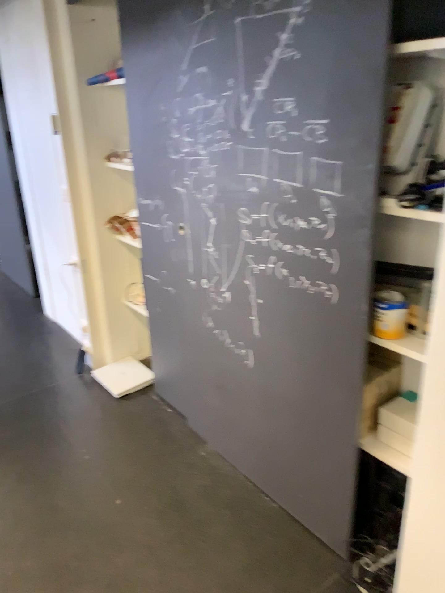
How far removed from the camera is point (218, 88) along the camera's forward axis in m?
1.68

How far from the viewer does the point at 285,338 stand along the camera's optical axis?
1.72m

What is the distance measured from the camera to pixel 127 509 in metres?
2.01

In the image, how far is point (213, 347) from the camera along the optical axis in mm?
2125

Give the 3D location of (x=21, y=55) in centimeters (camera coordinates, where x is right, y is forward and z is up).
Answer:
(-125, 307, 146)

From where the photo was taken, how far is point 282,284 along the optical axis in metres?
1.66

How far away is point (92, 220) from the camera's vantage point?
277 centimetres

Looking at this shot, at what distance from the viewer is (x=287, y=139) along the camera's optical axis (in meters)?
1.48

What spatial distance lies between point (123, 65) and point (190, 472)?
6.18ft

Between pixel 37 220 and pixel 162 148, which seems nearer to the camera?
pixel 162 148

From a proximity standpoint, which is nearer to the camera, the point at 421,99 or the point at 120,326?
the point at 421,99

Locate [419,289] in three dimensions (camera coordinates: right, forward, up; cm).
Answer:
(61, 152, 0)

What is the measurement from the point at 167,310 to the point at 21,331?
5.61 feet

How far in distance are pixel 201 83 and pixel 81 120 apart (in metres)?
1.08

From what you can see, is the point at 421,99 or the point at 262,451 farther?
the point at 262,451

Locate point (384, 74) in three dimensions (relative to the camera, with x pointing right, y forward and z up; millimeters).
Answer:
(400, 1205, 530)

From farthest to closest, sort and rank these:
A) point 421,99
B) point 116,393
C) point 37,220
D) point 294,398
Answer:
point 37,220 > point 116,393 > point 294,398 > point 421,99

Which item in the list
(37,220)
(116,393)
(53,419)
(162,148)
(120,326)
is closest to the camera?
(162,148)

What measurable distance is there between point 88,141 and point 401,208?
6.14 ft

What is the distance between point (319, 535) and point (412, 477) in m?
0.60

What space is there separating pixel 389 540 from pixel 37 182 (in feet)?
9.89

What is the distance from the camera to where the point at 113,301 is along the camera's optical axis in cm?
298

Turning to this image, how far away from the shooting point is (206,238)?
1964mm
